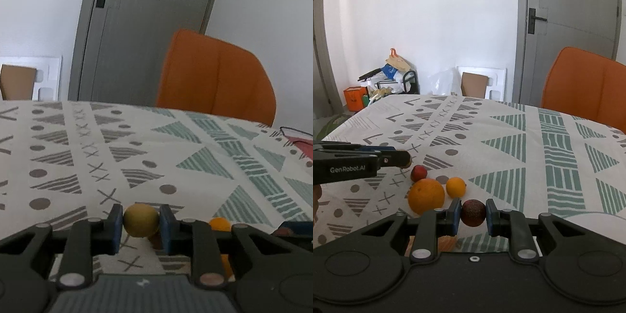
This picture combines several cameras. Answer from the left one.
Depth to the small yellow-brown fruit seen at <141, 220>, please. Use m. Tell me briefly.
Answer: Somewhere near 0.13 meters.
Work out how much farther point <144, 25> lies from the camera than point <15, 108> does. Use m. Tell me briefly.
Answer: About 1.10 meters further away.
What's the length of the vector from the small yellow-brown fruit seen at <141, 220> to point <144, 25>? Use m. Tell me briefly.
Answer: Around 1.57 meters.
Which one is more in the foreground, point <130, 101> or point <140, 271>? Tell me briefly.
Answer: Point <140, 271> is closer.
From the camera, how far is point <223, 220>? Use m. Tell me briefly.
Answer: Estimated at 0.21 meters.
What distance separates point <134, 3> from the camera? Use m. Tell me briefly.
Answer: Somewhere near 1.30 meters.
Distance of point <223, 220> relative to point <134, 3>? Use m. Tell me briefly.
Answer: Just about 1.52 meters.
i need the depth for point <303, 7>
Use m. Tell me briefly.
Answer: 0.81 meters.
